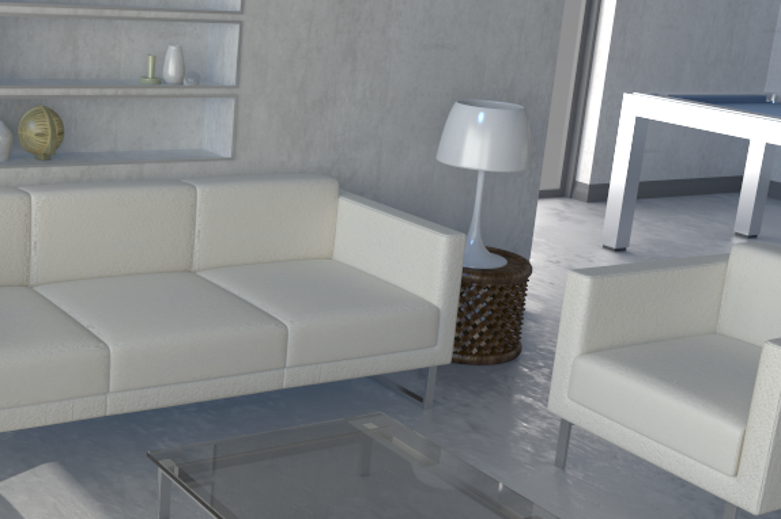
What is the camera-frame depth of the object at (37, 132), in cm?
396.4
